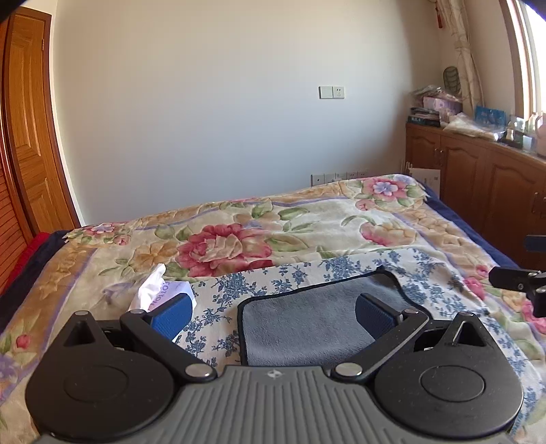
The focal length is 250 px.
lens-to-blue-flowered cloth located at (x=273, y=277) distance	48.7 centimetres
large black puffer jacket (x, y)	no large black puffer jacket in this image
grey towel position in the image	(x=307, y=321)
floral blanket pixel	(x=239, y=239)
